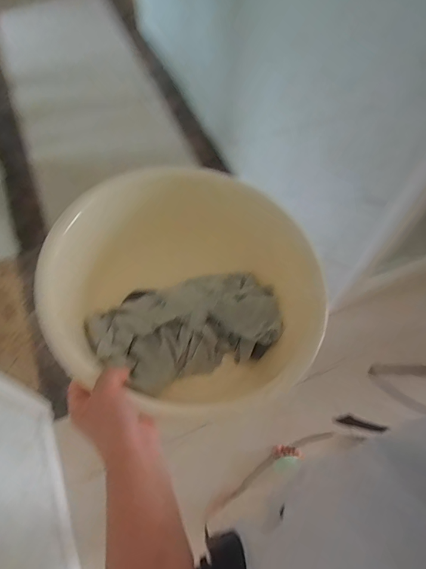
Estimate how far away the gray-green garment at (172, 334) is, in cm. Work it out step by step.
Edges: (98, 361), (276, 297)
Real size ≈ 27.5 cm
Size in the image = √((276 − 98)² + (361 − 297)²) = 189 px
Focal length ≈ 360 px
Depth = focal length × real size / size in the image = 360 × 27.5 / 189 = 52.4 cm
